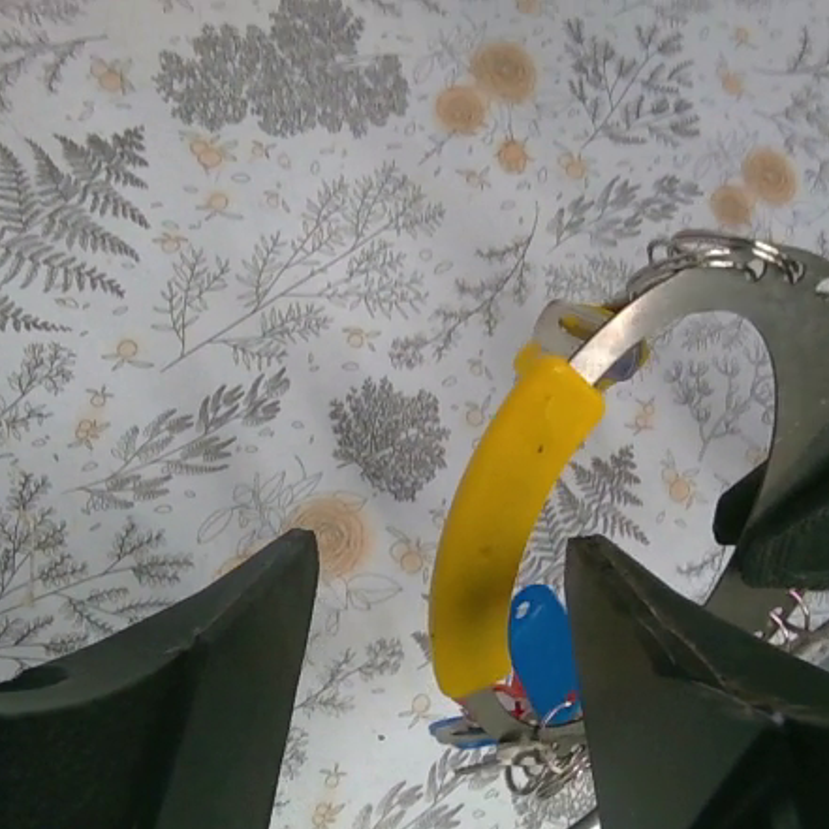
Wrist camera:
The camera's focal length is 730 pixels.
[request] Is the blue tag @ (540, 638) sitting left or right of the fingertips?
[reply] right
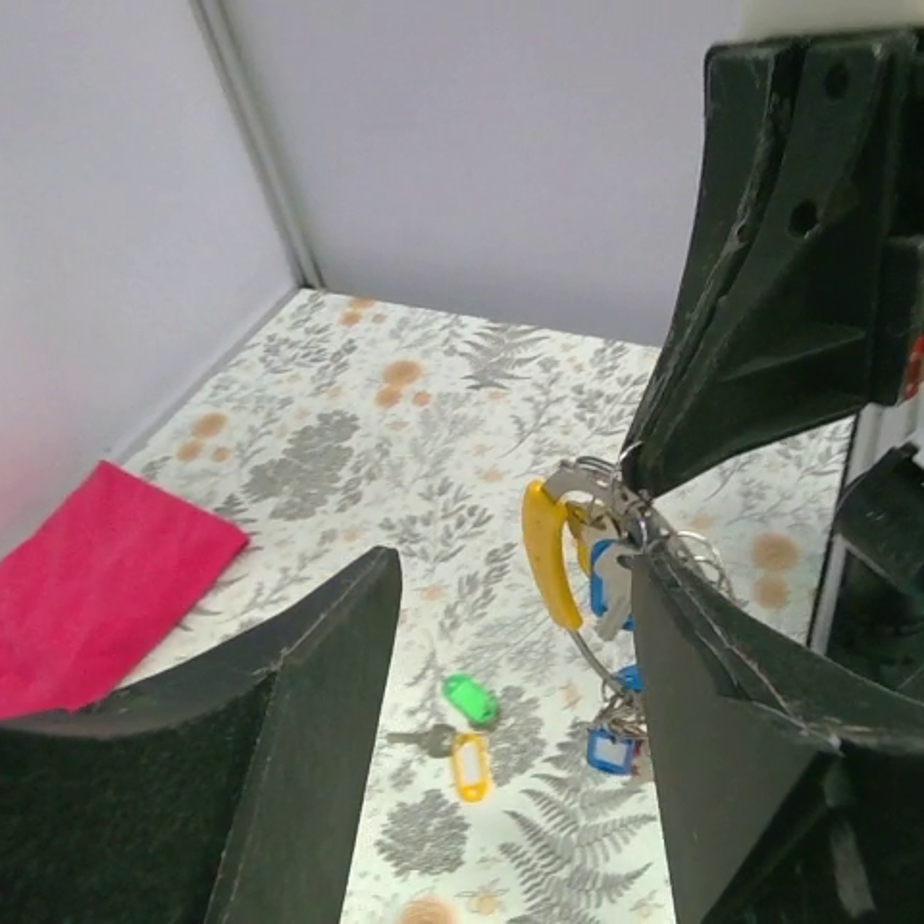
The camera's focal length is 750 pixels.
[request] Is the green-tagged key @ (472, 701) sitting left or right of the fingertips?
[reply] left
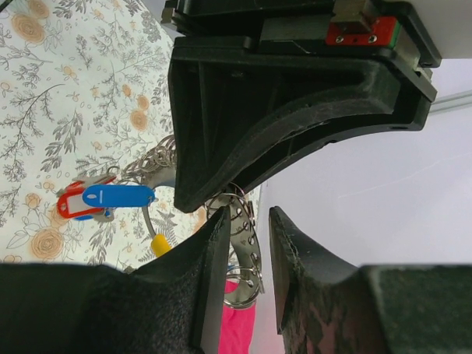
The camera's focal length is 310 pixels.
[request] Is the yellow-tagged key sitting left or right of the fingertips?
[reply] left
